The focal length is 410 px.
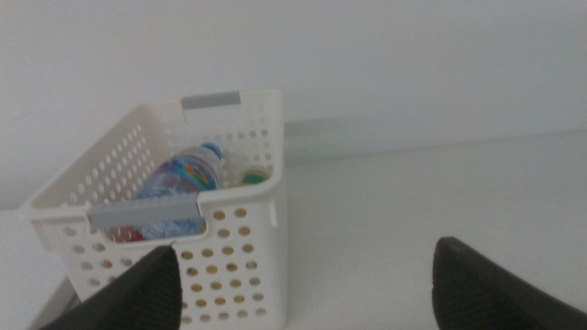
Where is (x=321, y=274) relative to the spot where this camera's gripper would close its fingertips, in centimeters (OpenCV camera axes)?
(2.3, 7.7, 28.9)

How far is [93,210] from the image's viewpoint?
0.277m

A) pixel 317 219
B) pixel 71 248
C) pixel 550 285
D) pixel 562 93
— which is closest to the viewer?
pixel 71 248

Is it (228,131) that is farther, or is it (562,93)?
(562,93)

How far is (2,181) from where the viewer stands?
65.3 cm

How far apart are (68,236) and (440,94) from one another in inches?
20.46

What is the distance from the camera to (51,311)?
41.2 cm

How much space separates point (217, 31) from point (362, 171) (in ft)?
0.922

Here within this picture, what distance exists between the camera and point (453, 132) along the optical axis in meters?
0.645

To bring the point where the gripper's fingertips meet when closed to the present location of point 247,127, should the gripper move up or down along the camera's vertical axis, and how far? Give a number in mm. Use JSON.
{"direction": "up", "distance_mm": 78}

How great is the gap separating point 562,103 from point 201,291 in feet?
1.927

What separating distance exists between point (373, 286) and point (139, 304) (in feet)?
1.060

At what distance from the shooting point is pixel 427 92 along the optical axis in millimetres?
616

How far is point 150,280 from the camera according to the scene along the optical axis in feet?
0.316

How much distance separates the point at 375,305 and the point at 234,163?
26.7 cm

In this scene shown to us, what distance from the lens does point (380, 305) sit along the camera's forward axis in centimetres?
36.2

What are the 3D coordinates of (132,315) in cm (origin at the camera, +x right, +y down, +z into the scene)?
(-3.4, 3.2, 8.7)

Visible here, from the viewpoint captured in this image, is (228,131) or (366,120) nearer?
(228,131)

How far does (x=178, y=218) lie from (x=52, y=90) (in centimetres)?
42.8

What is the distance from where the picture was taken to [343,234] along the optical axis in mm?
465

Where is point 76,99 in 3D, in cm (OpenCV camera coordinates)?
(-31.1, -9.3, 59.8)

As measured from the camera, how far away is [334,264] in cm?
42.0

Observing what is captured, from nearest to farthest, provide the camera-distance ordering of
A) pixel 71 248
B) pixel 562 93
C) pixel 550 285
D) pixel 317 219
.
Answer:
pixel 71 248
pixel 550 285
pixel 317 219
pixel 562 93

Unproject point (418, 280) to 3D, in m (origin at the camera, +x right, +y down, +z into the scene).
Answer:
(0.115, 0.106, 0.384)

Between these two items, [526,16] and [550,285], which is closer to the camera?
[550,285]

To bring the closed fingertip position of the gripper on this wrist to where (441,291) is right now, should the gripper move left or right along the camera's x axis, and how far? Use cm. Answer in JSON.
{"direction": "right", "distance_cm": 3.6}

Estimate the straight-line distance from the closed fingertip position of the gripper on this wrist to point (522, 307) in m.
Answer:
0.056
